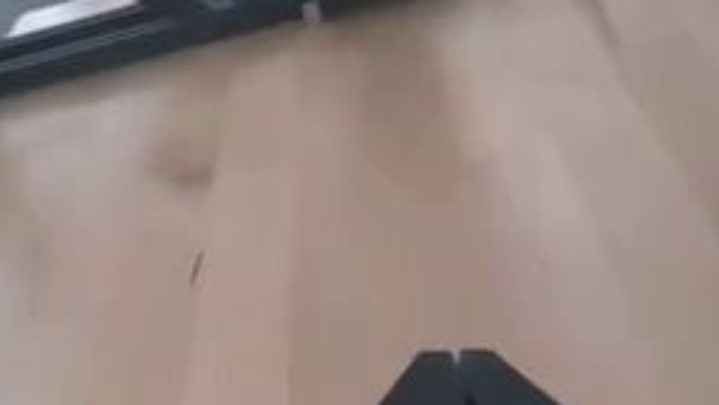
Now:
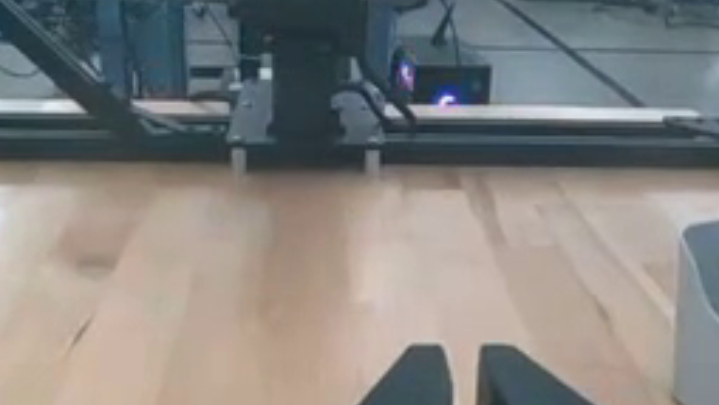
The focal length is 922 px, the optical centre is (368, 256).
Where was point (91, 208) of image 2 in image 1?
[177, 110]
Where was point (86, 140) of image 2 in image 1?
[150, 35]
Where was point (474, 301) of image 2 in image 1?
[600, 128]
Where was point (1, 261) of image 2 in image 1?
[104, 196]
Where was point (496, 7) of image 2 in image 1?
out of view
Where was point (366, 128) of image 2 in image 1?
out of view
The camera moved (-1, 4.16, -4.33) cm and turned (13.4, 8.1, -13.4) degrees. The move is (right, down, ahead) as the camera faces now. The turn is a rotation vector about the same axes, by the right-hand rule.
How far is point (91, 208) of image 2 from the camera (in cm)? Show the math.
In image 1: (177, 110)
Lens distortion: small
With the camera's turn undone = (177, 110) rotated by (-13.4, -8.1, 13.4) degrees = (56, 267)
Parallax in y = 267 − 208 = 59 px
Pixels from centre = 267 − 256 = 11 px
Depth = (focal length × move down − pixels from centre × move ahead) / parallax = (922 × 4.16 − 11 × (-4.33)) / 59 = (3835.52 − (-47.63)) / 59 = 3883.15 / 59 = 65.8 cm
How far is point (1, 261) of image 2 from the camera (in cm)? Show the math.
In image 1: (104, 196)
Lens distortion: small
With the camera's turn undone = (104, 196) rotated by (-13.4, -8.1, 13.4) degrees = (-48, 335)
Parallax in y = 335 − 261 = 74 px
Pixels from centre = 335 − 256 = 79 px
Depth = (focal length × move down − pixels from centre × move ahead) / parallax = (922 × 4.16 − 79 × (-4.33)) / 74 = (3835.52 − (-342.07)) / 74 = 4177.59 / 74 = 56.5 cm
